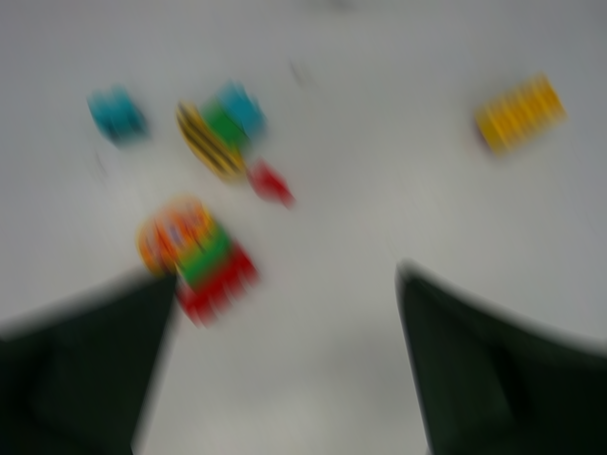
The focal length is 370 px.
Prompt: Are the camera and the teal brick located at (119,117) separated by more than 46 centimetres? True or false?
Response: False

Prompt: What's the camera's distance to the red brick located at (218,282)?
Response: 28.7 centimetres

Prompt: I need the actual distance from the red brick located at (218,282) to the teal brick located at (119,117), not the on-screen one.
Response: 15.3 centimetres

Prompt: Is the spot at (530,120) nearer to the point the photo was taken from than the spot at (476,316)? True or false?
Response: False

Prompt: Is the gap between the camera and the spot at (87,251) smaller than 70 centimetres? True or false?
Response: True

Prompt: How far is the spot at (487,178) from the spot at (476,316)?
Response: 28.8 centimetres

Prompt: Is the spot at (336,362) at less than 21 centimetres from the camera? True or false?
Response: False

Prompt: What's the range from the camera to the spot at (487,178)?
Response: 34.1 centimetres

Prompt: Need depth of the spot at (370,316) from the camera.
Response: 32.4 centimetres

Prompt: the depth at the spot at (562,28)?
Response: 35.8 centimetres

